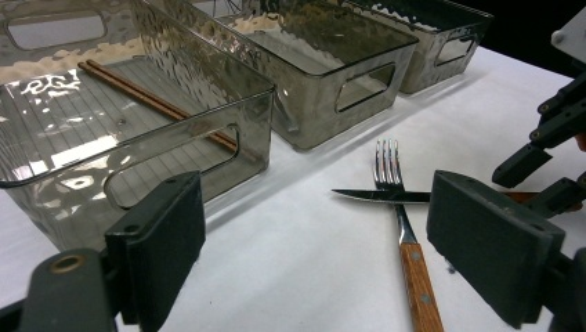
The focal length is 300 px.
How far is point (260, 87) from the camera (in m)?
0.217
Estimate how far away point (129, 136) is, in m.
0.265
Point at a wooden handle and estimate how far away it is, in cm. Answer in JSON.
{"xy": [426, 318], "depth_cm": 16.5}
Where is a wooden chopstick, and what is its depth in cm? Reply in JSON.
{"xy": [123, 85], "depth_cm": 31.3}
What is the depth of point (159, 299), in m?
0.069
